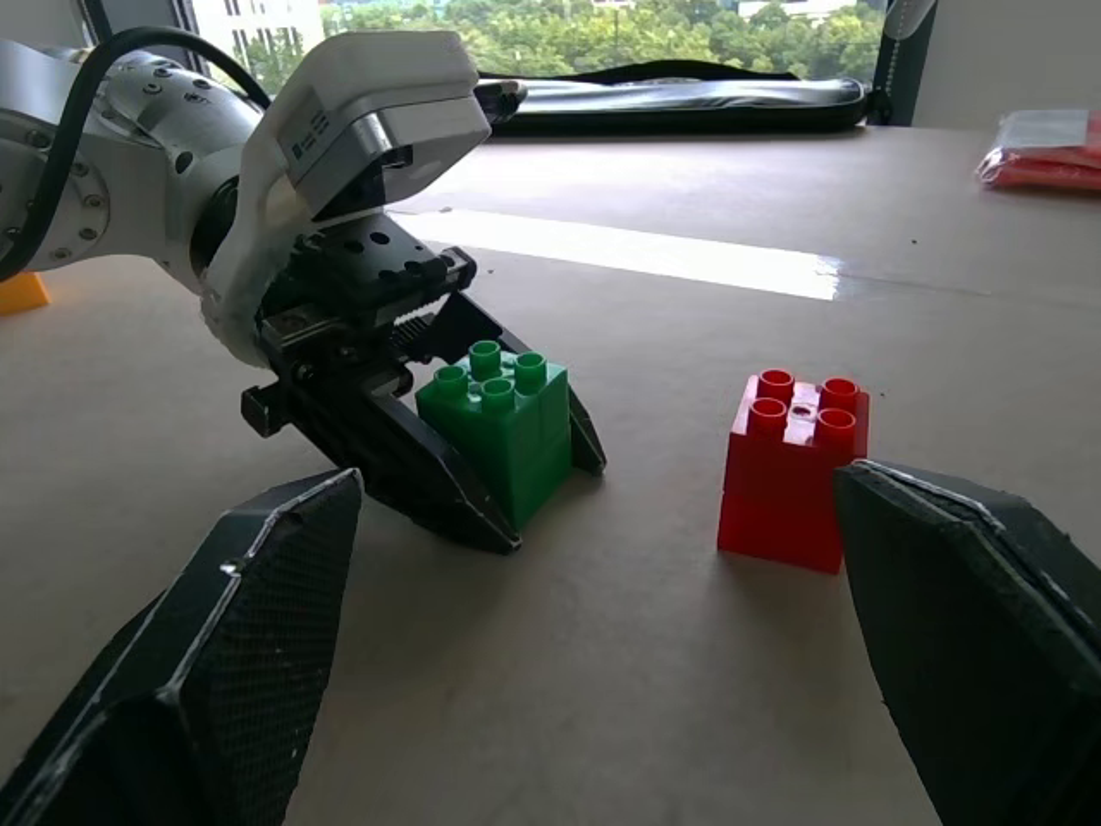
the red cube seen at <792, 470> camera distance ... 160 millimeters
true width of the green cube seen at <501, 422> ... 37 millimeters
